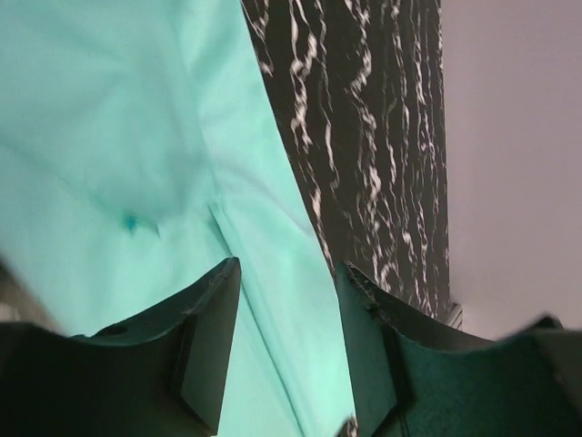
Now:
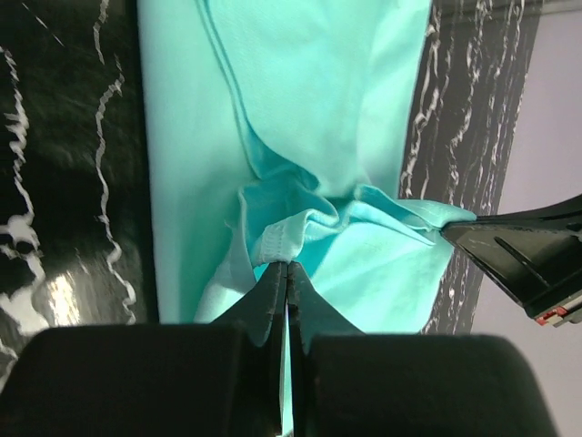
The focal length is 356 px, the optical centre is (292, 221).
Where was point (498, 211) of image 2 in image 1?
[447, 151]
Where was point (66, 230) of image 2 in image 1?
out of view
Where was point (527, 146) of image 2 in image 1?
[462, 80]
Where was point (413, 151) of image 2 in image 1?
[299, 100]
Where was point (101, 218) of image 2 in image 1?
out of view
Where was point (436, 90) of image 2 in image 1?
[311, 37]
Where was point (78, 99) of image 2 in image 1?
out of view
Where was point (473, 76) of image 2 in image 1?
[360, 18]
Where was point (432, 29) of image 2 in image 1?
out of view
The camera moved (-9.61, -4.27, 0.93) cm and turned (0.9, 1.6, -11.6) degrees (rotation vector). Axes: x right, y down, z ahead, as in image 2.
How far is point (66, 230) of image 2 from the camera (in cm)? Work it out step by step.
Match in image 1: out of view, so can't triangulate
Depth by eye ≈ 13.9 cm
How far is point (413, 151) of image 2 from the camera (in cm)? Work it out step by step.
Match in image 1: (299, 100)
Lens distortion: small
Corrected for the turn = (299, 100) rotated by (-0.9, -1.6, 11.6) degrees = (313, 109)
Disparity in x = 313 - 413 = -100 px
Pixels from centre = 313 - 292 = 21 px
Depth = (focal length · move right - pixels from centre · move ahead) / disparity = (356 · (-9.61) - 21 · 0.93) / (-100) = (-3421.16 - 19.53) / (-100) = -3440.69 / (-100) = 34.4 cm
